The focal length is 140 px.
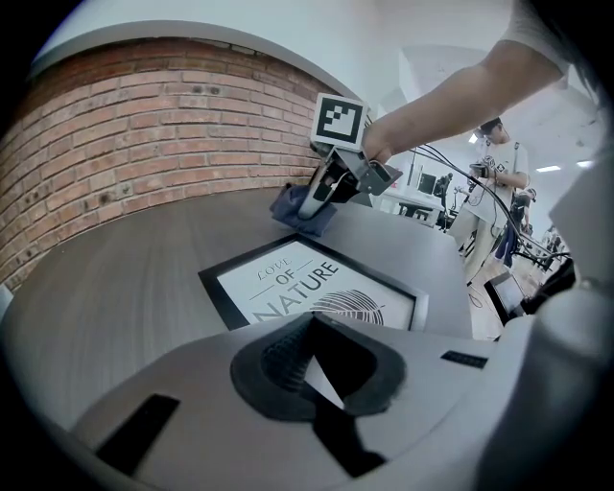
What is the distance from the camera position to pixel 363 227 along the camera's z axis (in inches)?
12.64

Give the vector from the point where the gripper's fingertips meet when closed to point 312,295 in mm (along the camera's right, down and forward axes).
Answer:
(-5, -2, 25)

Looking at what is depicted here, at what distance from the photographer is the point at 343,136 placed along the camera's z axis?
153 millimetres

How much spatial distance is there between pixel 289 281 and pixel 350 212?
0.344 m

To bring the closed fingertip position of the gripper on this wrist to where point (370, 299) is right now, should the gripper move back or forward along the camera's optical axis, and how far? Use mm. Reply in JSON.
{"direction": "forward", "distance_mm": 24}

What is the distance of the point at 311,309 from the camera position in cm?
12.1

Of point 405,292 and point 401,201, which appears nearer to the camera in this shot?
point 405,292

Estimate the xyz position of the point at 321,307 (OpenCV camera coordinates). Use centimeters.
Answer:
(1.1, 5.8, 12.4)

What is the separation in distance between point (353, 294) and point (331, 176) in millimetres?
161

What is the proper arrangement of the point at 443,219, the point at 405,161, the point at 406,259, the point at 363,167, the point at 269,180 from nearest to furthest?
the point at 363,167 < the point at 406,259 < the point at 269,180 < the point at 405,161 < the point at 443,219

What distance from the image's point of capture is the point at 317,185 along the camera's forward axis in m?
0.202

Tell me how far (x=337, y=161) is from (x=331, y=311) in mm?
187

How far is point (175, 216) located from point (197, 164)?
283mm

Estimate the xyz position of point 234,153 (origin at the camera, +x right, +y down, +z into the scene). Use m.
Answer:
(-0.327, -0.389, 0.534)

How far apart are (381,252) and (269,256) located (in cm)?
17.8

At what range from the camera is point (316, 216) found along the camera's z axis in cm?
24.5

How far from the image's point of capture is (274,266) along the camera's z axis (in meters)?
0.168

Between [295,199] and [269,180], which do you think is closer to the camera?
[295,199]

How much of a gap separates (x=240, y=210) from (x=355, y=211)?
13.38 inches

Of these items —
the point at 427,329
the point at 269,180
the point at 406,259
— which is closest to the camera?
the point at 427,329

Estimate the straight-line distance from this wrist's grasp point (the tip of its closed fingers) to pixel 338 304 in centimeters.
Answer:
2.6

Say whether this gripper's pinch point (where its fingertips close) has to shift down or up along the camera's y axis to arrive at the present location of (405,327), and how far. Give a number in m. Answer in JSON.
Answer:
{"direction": "down", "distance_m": 0.022}

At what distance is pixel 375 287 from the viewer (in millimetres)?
149

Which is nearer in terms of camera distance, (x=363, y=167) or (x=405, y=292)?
(x=405, y=292)

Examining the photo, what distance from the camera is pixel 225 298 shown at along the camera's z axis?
0.118 m

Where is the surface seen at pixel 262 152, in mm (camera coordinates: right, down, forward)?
(-229, -437, 621)

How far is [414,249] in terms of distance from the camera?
0.247 m
